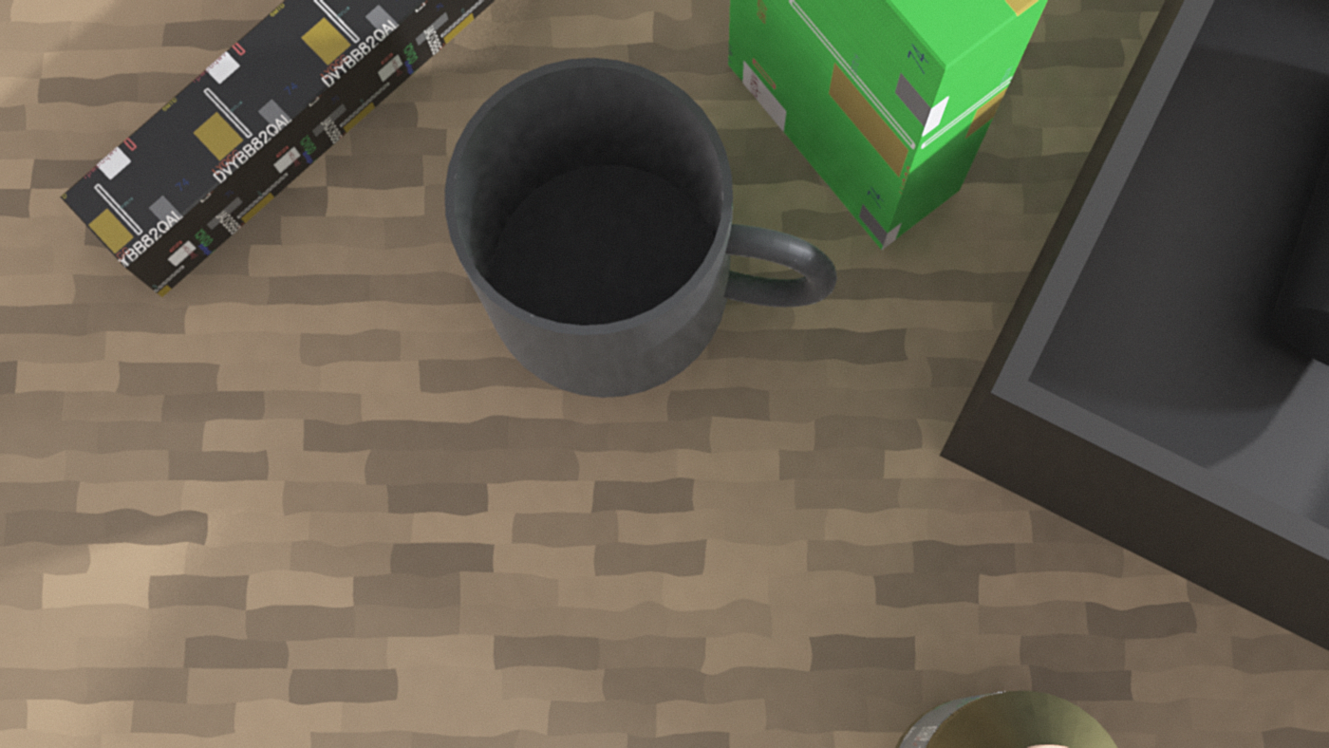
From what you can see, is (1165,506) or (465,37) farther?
(465,37)

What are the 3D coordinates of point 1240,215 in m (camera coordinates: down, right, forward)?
(-0.058, 0.210, 0.652)

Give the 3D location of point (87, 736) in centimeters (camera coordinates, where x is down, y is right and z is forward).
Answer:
(12.7, -20.3, 62.7)

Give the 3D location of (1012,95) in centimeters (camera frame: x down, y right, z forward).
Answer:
(-10.4, 13.0, 66.6)

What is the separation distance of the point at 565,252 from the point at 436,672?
15.8 centimetres

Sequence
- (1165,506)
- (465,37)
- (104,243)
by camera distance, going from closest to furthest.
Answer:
(1165,506) → (104,243) → (465,37)

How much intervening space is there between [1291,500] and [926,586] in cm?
13.3

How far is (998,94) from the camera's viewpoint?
21.78 inches

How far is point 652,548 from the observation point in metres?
0.636

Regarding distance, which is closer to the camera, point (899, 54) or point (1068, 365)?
point (899, 54)

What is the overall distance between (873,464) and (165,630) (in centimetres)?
25.9

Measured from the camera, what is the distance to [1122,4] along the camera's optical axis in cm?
67.2

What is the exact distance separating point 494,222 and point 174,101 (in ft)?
0.391

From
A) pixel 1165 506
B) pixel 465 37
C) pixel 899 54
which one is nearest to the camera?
pixel 899 54

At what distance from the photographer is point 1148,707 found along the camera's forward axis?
0.620 m

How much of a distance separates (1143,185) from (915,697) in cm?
20.5

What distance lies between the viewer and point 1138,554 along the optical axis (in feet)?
2.065

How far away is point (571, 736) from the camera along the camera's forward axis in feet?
2.045

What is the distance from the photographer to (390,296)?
2.154 ft

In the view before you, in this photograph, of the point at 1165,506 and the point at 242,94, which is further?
the point at 242,94

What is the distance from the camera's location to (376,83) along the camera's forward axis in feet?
2.146

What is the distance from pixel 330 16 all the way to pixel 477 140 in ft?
0.328

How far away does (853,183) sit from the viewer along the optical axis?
2.060ft
